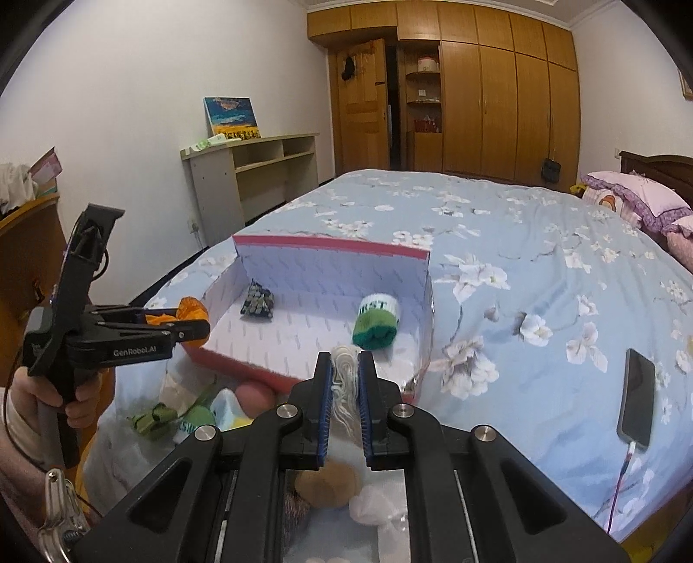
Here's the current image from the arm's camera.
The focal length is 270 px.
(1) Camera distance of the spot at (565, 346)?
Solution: 0.26 meters.
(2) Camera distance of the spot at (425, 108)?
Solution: 2.57 meters.
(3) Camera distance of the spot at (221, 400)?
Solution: 0.21 meters.
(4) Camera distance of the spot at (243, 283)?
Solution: 0.40 meters.
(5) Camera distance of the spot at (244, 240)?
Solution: 0.36 meters.
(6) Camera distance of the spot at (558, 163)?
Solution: 1.91 meters.
